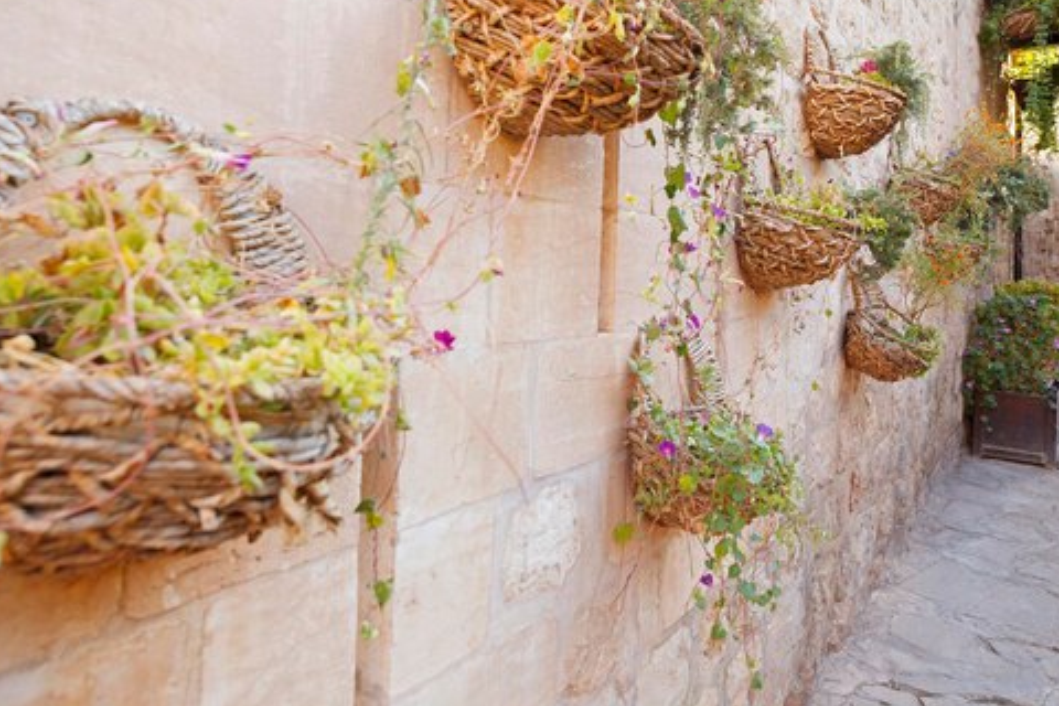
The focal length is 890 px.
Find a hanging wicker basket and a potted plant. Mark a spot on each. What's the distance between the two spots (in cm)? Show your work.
Hanging wicker basket: at (530, 16), depth: about 111.4 cm
Potted plant: at (715, 482), depth: about 158.4 cm
Difference across the image: about 77.7 cm
Depth difference = 158.4 - 111.4 = 47.0 cm
Total distance = sqrt(difference across the image^2 + depth difference^2) = sqrt(77.7^2 + 47.0^2) = 90.8 cm
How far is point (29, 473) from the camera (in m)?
0.65
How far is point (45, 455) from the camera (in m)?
0.65
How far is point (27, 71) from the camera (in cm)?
83.6
